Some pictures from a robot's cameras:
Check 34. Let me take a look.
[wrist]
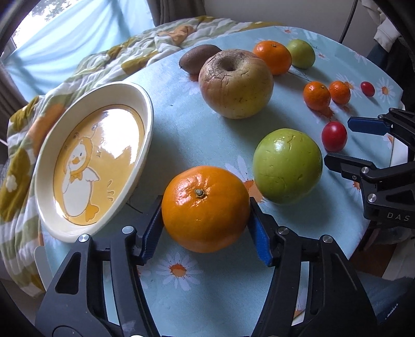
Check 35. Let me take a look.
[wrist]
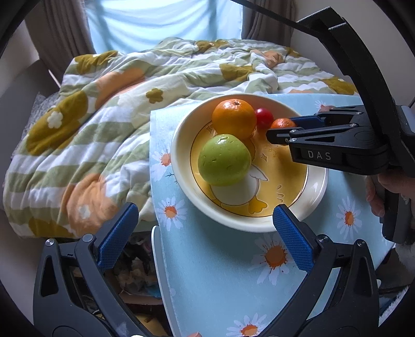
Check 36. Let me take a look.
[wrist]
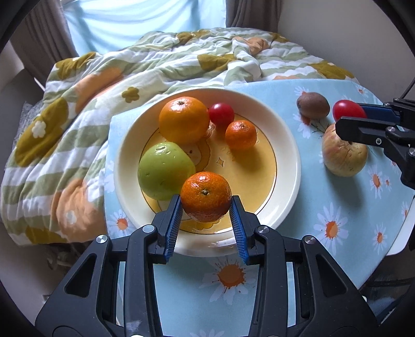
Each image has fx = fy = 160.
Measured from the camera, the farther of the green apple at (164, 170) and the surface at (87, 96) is the surface at (87, 96).
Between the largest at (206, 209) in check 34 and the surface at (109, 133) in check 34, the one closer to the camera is the largest at (206, 209) in check 34.
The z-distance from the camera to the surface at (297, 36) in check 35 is 91.6 centimetres.
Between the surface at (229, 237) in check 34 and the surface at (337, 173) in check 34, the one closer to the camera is the surface at (229, 237) in check 34.
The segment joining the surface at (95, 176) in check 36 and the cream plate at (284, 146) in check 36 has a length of 47.8 centimetres.
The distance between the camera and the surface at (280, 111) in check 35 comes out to 22.5 centimetres.
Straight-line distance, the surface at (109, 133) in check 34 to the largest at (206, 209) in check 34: 15.8 centimetres.
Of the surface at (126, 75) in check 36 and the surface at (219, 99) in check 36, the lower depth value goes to the surface at (219, 99) in check 36.
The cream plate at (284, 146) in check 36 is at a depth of 16.7 centimetres.
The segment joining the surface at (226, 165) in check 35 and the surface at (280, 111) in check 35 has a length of 14.7 centimetres.
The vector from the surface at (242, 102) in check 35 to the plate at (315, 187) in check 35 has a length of 14.1 centimetres.
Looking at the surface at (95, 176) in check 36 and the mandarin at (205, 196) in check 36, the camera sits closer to the mandarin at (205, 196) in check 36.
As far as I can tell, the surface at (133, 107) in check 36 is 50.9 centimetres from the camera.
